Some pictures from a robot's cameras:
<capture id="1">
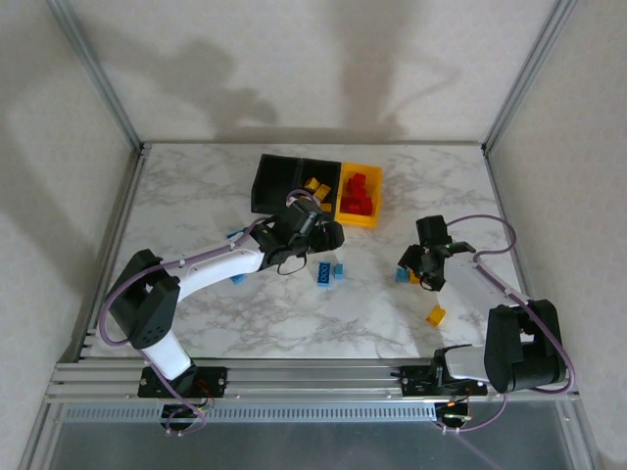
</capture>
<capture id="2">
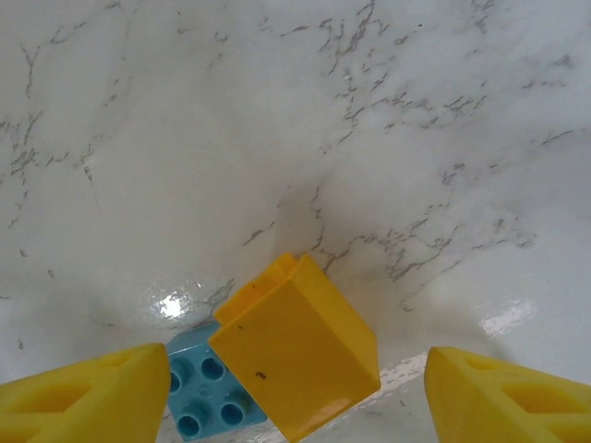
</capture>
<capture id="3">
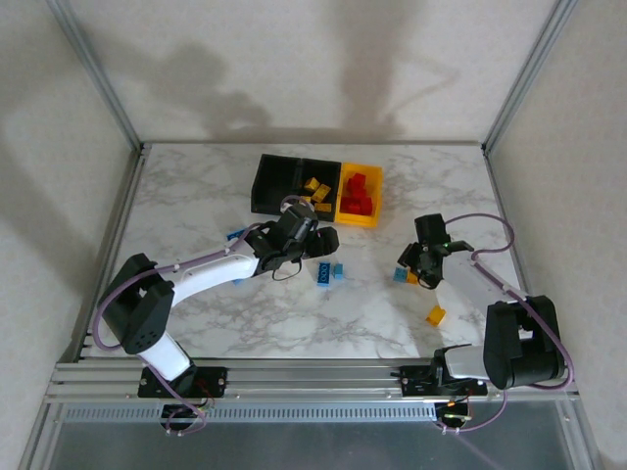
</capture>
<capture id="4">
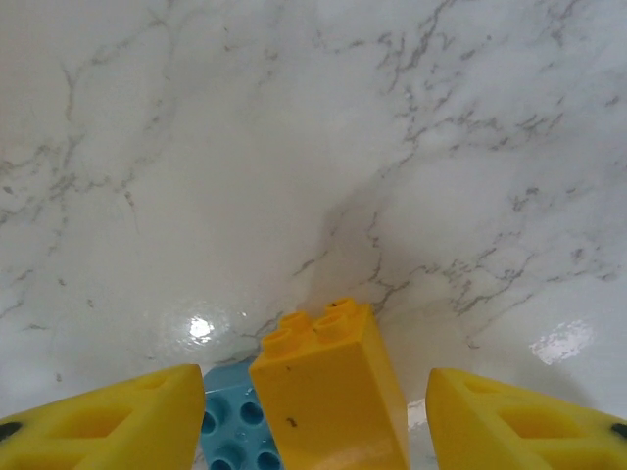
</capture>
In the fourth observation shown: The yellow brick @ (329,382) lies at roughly 95 mm from the camera.
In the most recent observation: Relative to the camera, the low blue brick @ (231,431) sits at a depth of 117 mm.
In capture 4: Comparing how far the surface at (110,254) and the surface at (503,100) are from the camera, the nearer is the surface at (503,100).
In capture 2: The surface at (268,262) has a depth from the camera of 129 mm.
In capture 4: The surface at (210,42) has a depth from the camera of 125 mm.
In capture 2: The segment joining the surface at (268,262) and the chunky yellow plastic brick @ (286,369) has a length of 41 mm.
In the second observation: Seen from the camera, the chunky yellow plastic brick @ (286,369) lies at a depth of 97 mm.
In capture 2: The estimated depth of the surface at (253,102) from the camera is 123 mm.
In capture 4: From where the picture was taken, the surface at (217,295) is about 135 mm away.
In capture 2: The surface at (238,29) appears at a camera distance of 120 mm.
